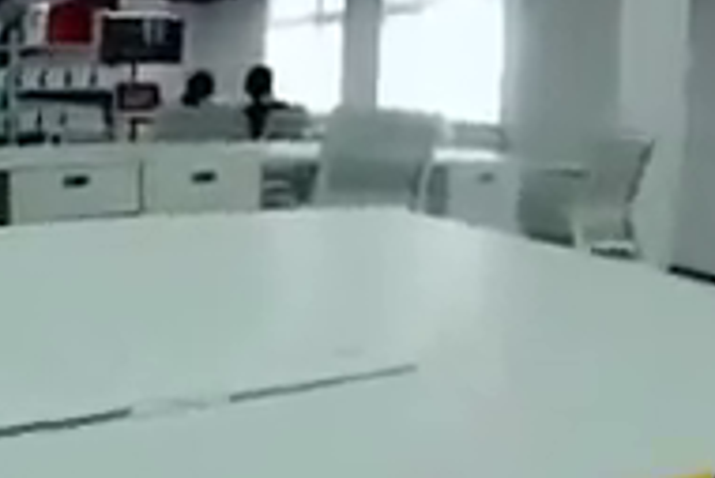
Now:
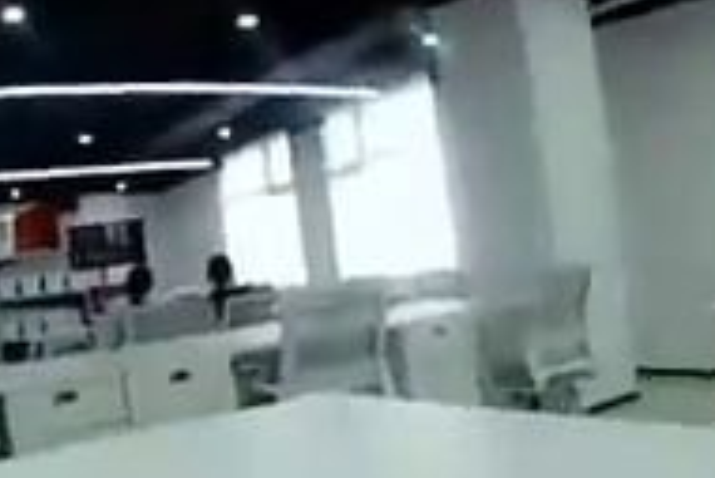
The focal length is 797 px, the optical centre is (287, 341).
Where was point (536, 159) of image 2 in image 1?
[610, 31]
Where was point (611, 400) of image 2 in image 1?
hidden
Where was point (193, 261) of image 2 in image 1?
[231, 72]
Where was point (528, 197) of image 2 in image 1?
[595, 67]
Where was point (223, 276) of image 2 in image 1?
[262, 90]
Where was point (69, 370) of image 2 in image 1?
[83, 156]
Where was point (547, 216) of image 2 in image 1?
[614, 89]
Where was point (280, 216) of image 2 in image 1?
[325, 45]
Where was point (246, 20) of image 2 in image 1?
out of view
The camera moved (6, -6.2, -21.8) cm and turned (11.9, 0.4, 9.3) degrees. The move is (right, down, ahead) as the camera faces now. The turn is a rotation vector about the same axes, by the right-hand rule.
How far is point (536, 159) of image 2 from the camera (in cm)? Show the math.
Same point in image 1: (610, 31)
Lens distortion: too large to triangulate
Estimated depth: about 418.2 cm
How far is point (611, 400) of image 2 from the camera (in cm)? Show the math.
Same point in image 1: hidden, so can't triangulate
Estimated depth: about 435.8 cm
